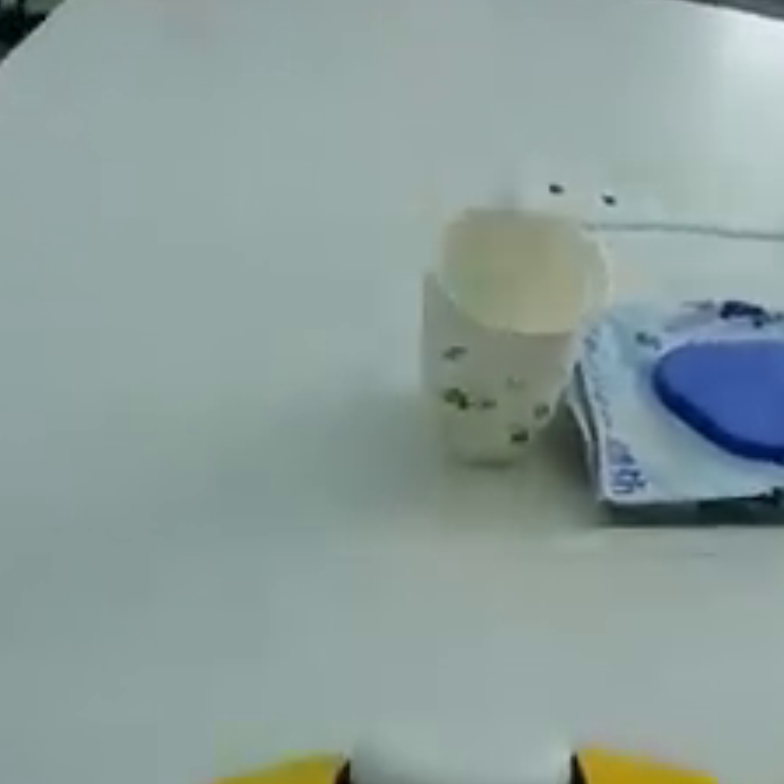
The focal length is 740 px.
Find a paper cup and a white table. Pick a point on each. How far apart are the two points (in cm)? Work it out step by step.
Paper cup: pixel (512, 330), depth ≈ 23.3 cm
White table: pixel (124, 477), depth ≈ 27.1 cm
Difference across the image ≈ 15.8 cm
Depth difference = 27.1 - 23.3 = 3.8 cm
Distance = √(difference across the image² + depth difference²) = √(15.8² + 3.8²) = 16.3 cm
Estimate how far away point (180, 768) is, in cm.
20.2
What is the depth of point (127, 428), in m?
0.287
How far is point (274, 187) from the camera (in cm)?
41.8
